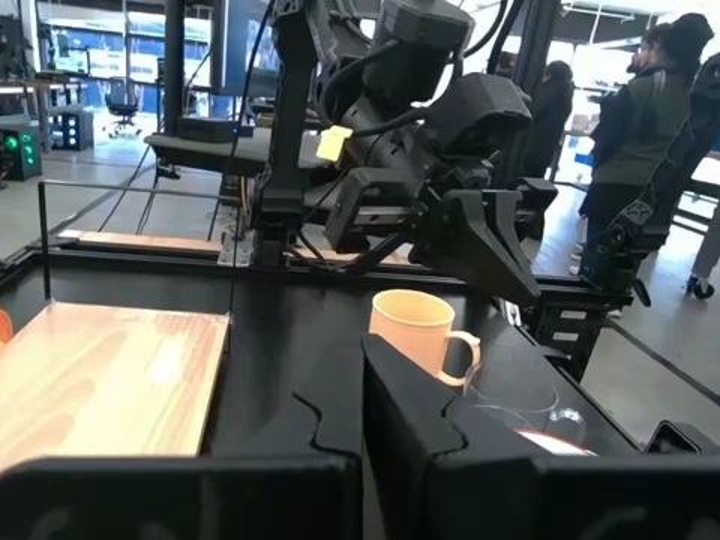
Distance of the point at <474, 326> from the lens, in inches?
25.6 in
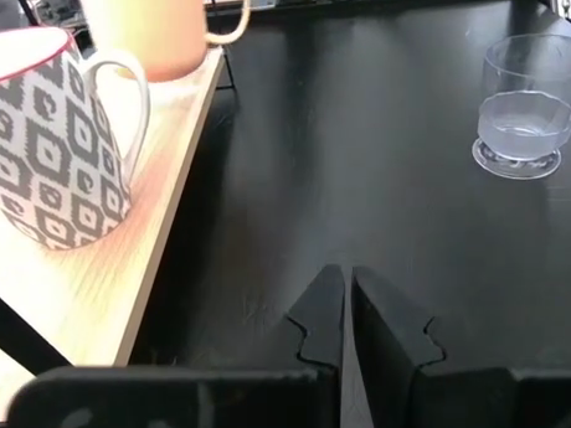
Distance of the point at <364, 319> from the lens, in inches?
3.4 in
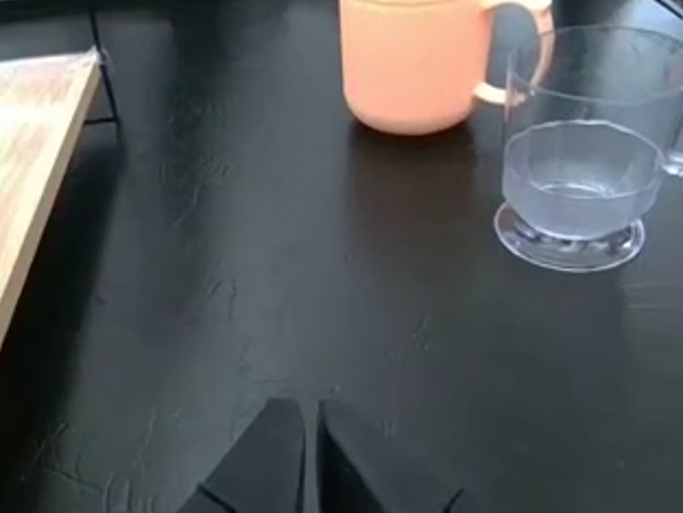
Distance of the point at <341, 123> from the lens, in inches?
16.3 in
